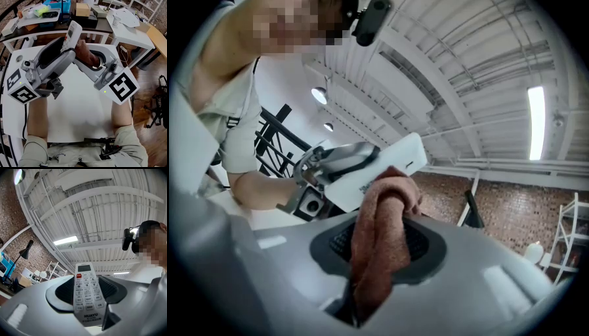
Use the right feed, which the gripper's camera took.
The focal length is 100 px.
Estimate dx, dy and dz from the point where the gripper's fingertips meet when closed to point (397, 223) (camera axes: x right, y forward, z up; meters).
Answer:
(0.022, -0.028, 0.001)

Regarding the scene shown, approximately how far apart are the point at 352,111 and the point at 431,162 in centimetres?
392.8

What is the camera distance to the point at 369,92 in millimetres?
2459

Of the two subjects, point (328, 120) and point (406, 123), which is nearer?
point (406, 123)

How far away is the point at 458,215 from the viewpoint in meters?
1.87

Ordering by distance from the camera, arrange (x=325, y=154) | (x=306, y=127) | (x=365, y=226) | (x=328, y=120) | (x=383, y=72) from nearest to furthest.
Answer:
(x=365, y=226) → (x=325, y=154) → (x=383, y=72) → (x=306, y=127) → (x=328, y=120)

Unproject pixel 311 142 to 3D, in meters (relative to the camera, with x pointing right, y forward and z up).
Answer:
(-3.632, 4.496, 1.129)

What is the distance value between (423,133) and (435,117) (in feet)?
2.67

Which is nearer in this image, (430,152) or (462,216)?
(462,216)

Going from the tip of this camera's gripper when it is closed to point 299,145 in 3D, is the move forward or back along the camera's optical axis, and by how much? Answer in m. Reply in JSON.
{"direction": "forward", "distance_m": 0.624}

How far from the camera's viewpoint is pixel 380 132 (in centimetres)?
436.6

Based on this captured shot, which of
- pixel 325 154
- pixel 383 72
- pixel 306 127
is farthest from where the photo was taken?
pixel 306 127

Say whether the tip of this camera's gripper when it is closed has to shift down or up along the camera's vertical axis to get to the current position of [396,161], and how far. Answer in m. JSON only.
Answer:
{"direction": "up", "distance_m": 0.056}

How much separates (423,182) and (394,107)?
274.4cm

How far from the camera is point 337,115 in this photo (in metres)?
4.78

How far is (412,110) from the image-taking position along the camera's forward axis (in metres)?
1.95

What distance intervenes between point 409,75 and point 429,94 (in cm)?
54.5

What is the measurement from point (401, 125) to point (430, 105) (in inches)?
60.72

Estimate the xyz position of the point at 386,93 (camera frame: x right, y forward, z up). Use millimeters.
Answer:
(127, 2044, 1654)

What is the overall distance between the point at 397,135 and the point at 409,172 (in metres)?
3.92

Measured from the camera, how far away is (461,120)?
1421 millimetres

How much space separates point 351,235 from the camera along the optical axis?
0.08 m

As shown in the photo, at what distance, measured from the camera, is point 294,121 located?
3418 mm

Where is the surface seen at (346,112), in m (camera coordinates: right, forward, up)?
(-1.569, 4.142, 2.363)

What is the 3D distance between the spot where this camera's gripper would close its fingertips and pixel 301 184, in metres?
0.12

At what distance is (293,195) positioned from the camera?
11.7 cm

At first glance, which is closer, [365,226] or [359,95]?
[365,226]
